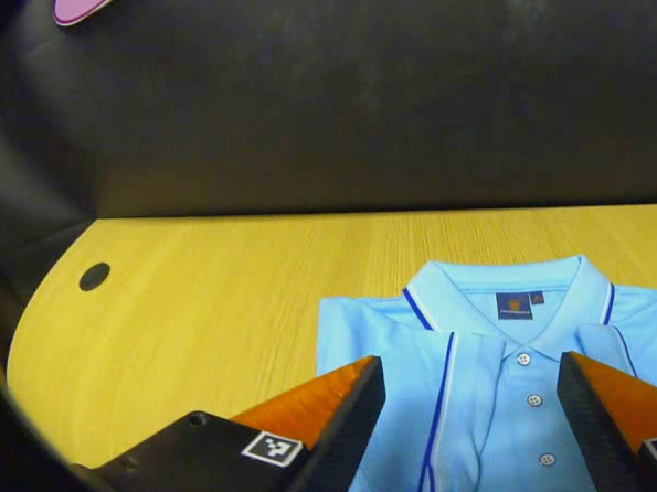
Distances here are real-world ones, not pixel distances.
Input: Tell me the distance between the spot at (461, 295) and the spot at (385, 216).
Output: 15.1 cm
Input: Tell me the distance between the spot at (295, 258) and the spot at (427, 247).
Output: 12.5 cm
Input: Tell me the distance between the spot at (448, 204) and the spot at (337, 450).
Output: 31.2 cm
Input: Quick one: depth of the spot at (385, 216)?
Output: 36.4 cm
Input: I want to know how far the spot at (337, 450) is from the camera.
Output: 9.2 cm
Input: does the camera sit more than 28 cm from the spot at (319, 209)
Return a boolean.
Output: True
